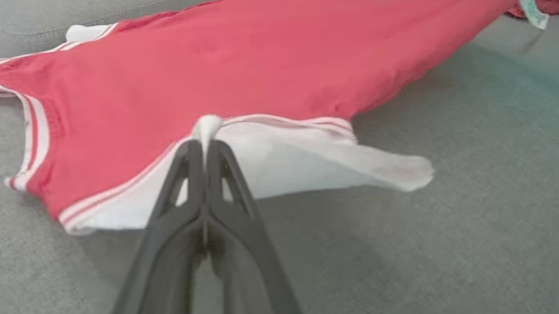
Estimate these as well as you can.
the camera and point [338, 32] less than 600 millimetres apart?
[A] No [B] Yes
[B]
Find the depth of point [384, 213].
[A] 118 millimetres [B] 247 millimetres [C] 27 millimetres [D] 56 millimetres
[B]
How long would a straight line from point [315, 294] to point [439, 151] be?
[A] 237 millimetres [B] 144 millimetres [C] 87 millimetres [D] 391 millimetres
[B]
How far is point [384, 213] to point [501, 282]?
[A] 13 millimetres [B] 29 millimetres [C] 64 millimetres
[C]
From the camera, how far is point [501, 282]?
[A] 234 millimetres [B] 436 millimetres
[A]
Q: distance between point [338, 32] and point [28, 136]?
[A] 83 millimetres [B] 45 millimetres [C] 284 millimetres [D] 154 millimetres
[C]
